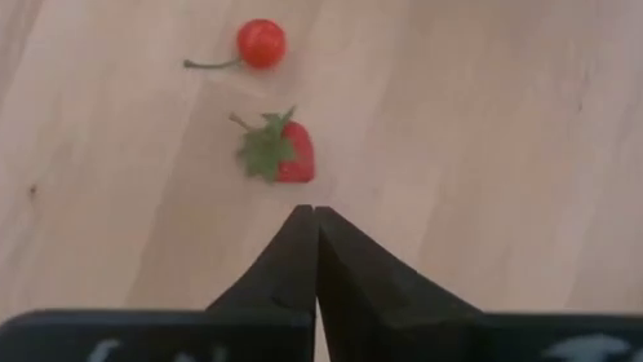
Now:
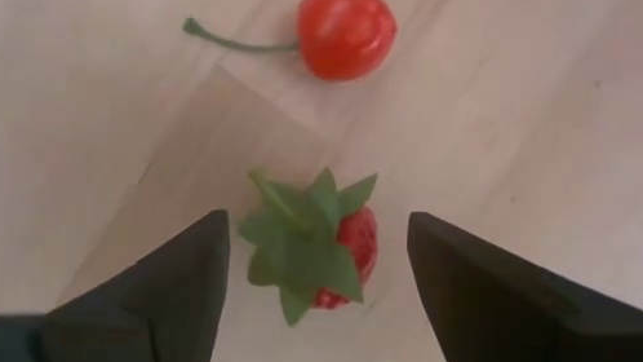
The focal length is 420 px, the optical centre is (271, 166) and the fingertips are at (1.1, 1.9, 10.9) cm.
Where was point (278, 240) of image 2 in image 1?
[257, 152]
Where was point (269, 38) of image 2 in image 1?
[227, 58]
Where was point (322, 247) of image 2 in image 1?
[276, 144]
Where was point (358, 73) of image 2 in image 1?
[274, 60]
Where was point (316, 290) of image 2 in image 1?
[278, 163]
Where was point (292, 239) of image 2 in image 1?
[261, 146]
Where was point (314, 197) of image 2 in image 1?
[269, 125]
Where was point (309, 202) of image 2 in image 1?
[268, 128]
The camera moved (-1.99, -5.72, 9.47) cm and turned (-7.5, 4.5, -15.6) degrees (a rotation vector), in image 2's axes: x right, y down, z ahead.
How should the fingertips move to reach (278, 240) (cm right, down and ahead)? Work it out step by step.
Same point in image 1: (257, 152)
Lens distortion: small
Corrected for the turn = (257, 152) rotated by (7.5, -4.5, 15.6) degrees = (236, 89)
Shift in y = 89 - 240 = -151 px
Pixels from centre = 89 - 166 = -77 px
Depth = (focal length * move down - pixels from centre * move ahead) / shift = (420 * (-5.72) - (-77) * 9.47) / (-151) = (-2402.4 - (-729.19)) / (-151) = -1673.21 / (-151) = 11.1 cm
Right of the camera = (x - centre x) * depth / focal length = (278 - 271) * 11.1 / 420 = 0.2 cm
Down from the camera = (y - centre y) * depth / focal length = (240 - 166) * 11.1 / 420 = 2.0 cm
Offset = (right, down, depth) - fingertips = (0.2, 2.0, 11.1) - (1.1, 1.9, 10.9) = (-0.9, 0.1, 0.2) cm
Would closing now pinch that exact spot? yes
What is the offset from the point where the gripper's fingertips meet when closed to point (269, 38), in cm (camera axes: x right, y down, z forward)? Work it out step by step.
Same point in image 1: (227, 58)
Lens distortion: small
Corrected for the turn = (227, 58) rotated by (7.5, -4.5, 15.6) degrees = (231, -17)
Shift in y = -17 - 38 = -55 px
Pixels from centre = -17 - 166 = -183 px
Depth = (focal length * move down - pixels from centre * move ahead) / shift = (420 * (-5.72) - (-183) * 9.47) / (-55) = (-2402.4 - (-1733.01)) / (-55) = -669.39 / (-55) = 12.2 cm
Right of the camera = (x - centre x) * depth / focal length = (269 - 271) * 12.2 / 420 = -0.1 cm
Down from the camera = (y - centre y) * depth / focal length = (38 - 166) * 12.2 / 420 = -3.7 cm
Offset = (right, down, depth) - fingertips = (-0.1, -3.7, 12.2) - (1.1, 1.9, 10.9) = (-1.2, -5.6, 1.3) cm
Would closing now pinch that exact spot? no
